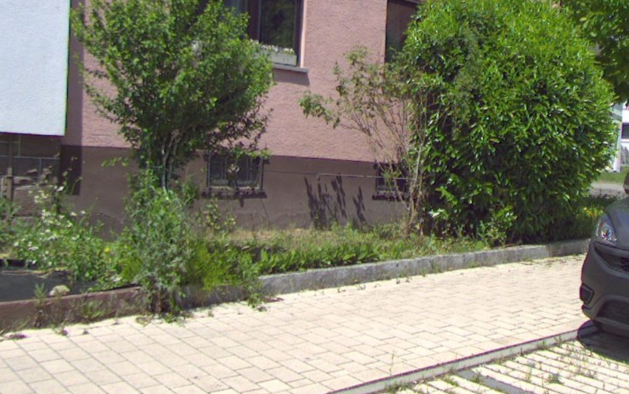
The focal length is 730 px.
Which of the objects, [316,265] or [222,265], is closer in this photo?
[222,265]

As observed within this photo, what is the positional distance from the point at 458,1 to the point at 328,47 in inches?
78.7

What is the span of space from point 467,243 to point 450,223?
29 cm

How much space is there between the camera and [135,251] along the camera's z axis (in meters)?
5.71

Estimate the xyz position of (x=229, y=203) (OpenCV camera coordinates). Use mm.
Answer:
(-1099, 77, 9537)

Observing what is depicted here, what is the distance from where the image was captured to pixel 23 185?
788cm

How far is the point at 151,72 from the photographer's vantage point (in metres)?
6.77

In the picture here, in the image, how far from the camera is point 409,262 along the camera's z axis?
297 inches

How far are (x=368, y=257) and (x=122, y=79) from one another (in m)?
2.91

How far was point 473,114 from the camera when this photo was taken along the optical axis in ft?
28.9

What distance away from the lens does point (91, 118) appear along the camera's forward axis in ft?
27.3

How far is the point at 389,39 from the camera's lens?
11.7m

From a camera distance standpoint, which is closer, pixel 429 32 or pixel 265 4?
pixel 429 32

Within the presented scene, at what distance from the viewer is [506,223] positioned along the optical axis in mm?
9048

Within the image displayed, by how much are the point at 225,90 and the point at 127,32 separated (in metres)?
1.08

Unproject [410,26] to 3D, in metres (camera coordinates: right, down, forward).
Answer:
(1.36, -2.29, 10.13)

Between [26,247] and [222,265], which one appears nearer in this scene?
[222,265]

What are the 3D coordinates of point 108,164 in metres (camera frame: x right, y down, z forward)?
(-2.38, -0.36, 8.51)

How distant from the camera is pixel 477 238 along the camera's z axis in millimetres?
9381

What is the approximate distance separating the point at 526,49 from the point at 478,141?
4.10ft

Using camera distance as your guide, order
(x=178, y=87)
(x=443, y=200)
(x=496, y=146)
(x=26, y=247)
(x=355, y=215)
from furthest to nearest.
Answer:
(x=355, y=215) → (x=443, y=200) → (x=496, y=146) → (x=26, y=247) → (x=178, y=87)

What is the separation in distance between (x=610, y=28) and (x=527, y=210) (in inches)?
204

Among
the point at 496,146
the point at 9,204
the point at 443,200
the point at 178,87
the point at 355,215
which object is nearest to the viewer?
the point at 178,87
